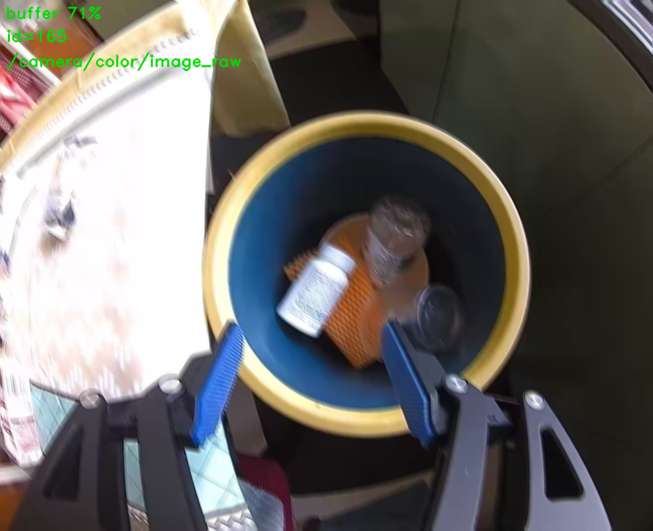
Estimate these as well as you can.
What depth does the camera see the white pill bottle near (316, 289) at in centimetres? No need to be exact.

roughly 26 centimeters

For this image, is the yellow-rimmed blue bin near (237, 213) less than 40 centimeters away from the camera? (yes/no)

yes

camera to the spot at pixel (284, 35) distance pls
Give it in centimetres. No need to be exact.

roughly 114 centimeters

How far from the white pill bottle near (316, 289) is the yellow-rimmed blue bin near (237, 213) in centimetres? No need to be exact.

roughly 10 centimeters

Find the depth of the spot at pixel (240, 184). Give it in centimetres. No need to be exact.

roughly 20 centimeters

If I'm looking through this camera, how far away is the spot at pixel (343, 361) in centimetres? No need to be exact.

roughly 29 centimeters

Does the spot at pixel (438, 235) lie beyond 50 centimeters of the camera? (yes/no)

no

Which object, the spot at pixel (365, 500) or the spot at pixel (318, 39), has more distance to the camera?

the spot at pixel (318, 39)

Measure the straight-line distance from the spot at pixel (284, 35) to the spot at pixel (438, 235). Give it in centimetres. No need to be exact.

roughly 151 centimeters

